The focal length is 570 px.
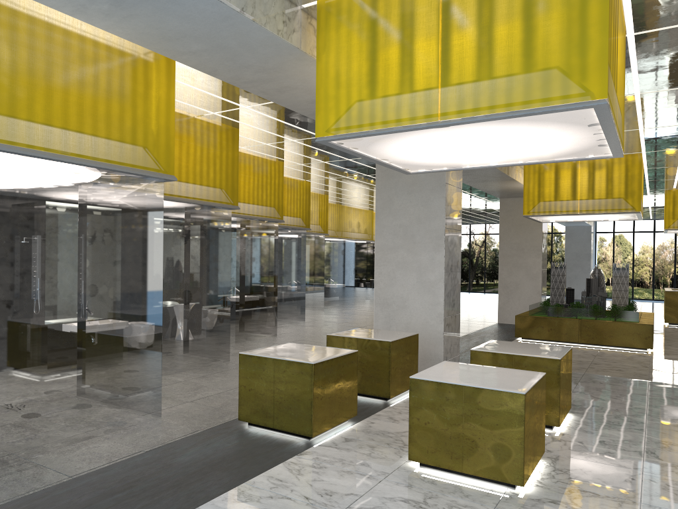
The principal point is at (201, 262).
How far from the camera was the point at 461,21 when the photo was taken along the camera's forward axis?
617cm

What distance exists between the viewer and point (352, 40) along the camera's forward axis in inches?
274

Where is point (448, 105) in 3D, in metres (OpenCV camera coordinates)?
(2.74, -1.75, 6.26)

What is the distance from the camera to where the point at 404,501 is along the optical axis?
6.13 meters

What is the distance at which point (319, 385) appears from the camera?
26.6 ft

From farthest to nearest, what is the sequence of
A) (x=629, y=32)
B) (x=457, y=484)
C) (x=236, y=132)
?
(x=236, y=132), (x=629, y=32), (x=457, y=484)

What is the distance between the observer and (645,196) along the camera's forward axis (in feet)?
89.3

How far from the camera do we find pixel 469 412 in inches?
263

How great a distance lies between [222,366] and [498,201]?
78.0ft

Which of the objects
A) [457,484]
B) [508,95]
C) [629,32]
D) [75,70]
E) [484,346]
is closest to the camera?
[508,95]

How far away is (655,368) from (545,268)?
10.7 metres

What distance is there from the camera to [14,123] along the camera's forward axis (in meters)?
6.91

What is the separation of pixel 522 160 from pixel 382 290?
5.47 metres

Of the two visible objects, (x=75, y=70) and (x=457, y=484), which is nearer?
(x=457, y=484)

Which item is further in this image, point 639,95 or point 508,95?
point 639,95

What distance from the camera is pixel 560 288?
66.1ft

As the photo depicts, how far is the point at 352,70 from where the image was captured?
6960 millimetres

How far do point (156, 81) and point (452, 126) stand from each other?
4492 millimetres

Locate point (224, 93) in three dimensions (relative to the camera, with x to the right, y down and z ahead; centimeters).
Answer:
(47, -338, 1126)

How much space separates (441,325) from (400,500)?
7.35 m

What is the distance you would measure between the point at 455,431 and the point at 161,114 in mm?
6108

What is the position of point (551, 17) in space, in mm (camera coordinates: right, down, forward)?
(3505, -2449, 5641)

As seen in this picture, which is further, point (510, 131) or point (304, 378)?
point (304, 378)
